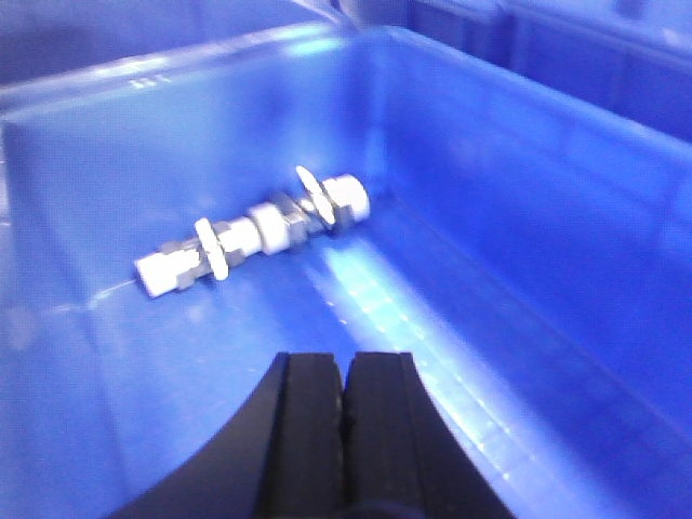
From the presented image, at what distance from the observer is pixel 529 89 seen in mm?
306

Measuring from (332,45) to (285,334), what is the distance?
21.9cm

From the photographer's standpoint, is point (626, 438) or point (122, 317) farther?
point (122, 317)

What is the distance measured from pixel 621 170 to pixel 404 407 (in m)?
0.277

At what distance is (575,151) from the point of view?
0.336 meters

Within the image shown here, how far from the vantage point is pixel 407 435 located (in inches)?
3.30

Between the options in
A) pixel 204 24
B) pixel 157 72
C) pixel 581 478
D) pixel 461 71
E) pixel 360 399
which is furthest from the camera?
pixel 204 24

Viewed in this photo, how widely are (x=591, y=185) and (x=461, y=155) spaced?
0.105 meters

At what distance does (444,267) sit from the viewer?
0.411 metres

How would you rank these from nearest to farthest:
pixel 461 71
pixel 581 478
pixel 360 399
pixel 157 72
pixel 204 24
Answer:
pixel 360 399 < pixel 581 478 < pixel 461 71 < pixel 157 72 < pixel 204 24

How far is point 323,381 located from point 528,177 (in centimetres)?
29.6

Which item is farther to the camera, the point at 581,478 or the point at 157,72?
the point at 157,72

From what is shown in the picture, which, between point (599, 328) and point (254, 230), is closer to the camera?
point (599, 328)

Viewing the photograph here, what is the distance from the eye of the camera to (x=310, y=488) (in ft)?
0.244

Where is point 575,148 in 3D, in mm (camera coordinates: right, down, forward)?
(152, -54, 335)

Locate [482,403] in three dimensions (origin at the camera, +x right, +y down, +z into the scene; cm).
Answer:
(9.1, 10.2, 32.3)

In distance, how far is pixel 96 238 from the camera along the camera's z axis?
38.7 centimetres

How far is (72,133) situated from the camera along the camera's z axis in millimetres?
348

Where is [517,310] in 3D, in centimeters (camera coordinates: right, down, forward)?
(12.9, 5.3, 37.3)

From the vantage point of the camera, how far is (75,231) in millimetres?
375

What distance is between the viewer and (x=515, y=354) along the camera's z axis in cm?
34.8

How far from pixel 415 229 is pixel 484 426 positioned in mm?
178

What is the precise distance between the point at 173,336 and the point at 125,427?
2.72 inches
